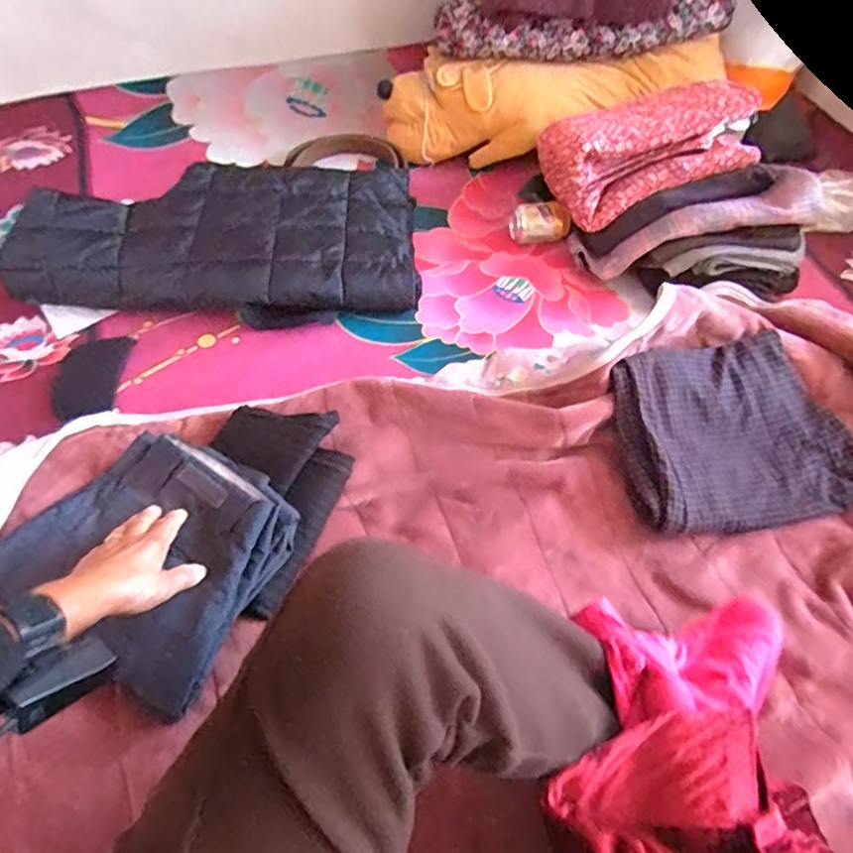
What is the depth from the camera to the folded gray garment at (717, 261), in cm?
92.7
